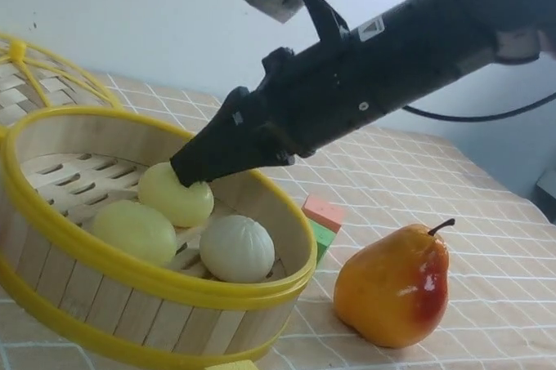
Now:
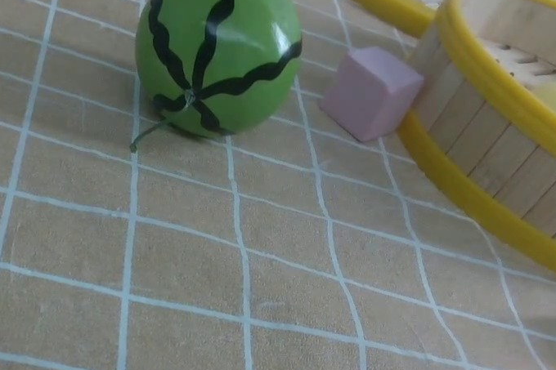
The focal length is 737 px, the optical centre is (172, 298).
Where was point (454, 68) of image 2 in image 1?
[19, 214]
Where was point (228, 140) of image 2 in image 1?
out of view
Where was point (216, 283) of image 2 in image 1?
out of view
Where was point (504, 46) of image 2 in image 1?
[85, 155]
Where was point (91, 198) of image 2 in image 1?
out of view
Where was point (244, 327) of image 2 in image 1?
out of view
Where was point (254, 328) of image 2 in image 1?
out of view
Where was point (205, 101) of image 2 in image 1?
out of view
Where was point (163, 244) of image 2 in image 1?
out of view
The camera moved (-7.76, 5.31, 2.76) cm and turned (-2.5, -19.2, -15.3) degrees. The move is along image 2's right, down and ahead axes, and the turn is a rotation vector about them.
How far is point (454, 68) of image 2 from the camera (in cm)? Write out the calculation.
Match in image 1: (19, 214)
Lens distortion: small
With the camera's turn undone = (19, 214) rotated by (2.5, 19.2, 15.3) degrees = (298, 178)
Parallax in x = 298 - 454 = -156 px
Pixels from centre = 298 - 172 = 126 px
Depth = (focal length * move right - pixels from centre * move ahead) / parallax = (737 * (-7.76) - 126 * 2.76) / (-156) = (-5719.12 - 347.76) / (-156) = -6066.88 / (-156) = 38.9 cm
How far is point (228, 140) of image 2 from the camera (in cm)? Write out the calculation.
Match in image 1: out of view, so can't triangulate
Estimated depth ≈ 36.3 cm
